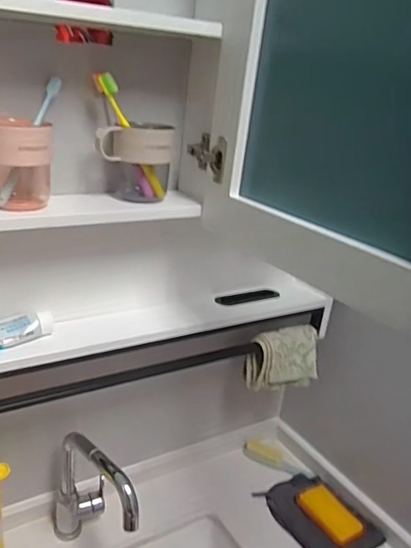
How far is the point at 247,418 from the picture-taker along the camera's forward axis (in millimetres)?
1193

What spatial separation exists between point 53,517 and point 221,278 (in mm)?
521

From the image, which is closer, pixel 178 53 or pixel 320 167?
pixel 320 167

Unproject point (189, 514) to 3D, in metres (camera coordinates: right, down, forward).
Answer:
(-0.035, 0.458, 0.918)

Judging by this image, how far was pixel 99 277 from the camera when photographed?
0.826 m

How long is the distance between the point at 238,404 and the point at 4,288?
26.36 inches

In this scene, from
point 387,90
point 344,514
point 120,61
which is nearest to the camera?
point 387,90

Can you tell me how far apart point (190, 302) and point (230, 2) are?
45.6 centimetres

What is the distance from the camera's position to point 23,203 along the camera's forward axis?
58.4 centimetres

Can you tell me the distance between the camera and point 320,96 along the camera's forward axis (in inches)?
22.52

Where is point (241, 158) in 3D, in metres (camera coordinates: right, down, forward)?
(0.043, -0.147, 0.623)

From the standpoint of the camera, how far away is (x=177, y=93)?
0.714 m

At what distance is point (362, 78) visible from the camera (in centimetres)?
51.5

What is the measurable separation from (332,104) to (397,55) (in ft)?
0.322

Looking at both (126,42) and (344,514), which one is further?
(344,514)

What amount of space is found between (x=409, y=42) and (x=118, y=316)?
579 mm

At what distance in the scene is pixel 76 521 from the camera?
829mm

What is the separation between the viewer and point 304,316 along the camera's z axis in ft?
3.025

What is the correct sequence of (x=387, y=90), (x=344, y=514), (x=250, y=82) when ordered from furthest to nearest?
1. (x=344, y=514)
2. (x=250, y=82)
3. (x=387, y=90)

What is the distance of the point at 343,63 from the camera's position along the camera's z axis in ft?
1.760

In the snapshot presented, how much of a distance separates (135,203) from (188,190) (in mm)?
106

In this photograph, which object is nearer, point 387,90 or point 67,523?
point 387,90

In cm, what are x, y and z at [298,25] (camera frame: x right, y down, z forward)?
(10.5, -28.9, 57.5)
